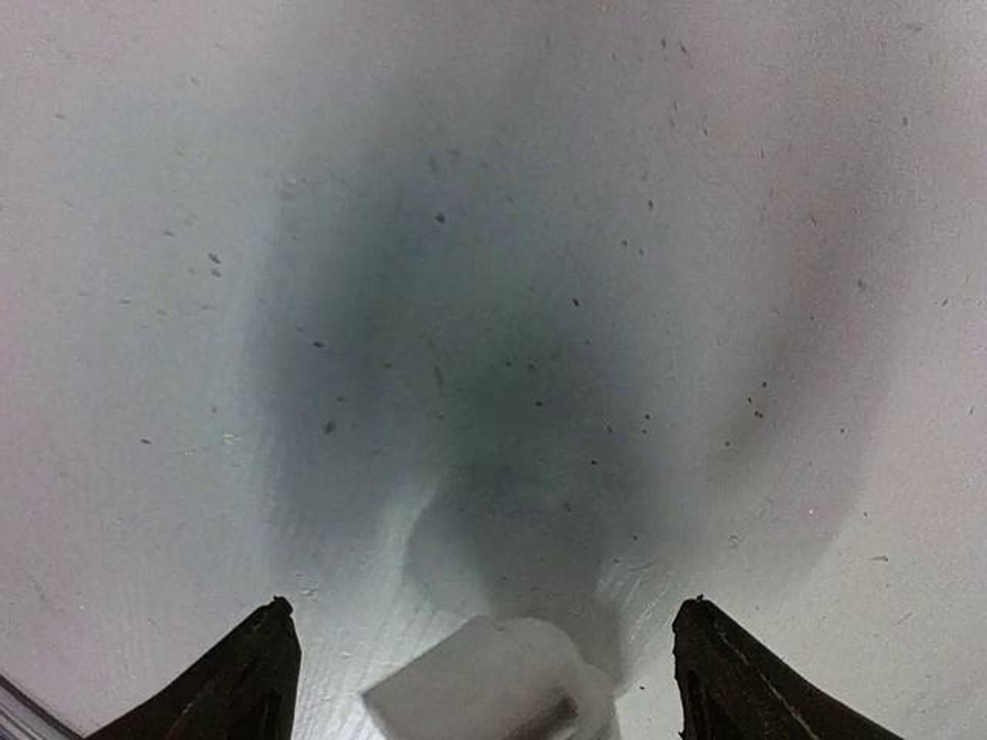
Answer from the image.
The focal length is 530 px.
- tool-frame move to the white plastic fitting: 0 centimeters right; 2 centimeters down; 0 centimeters forward
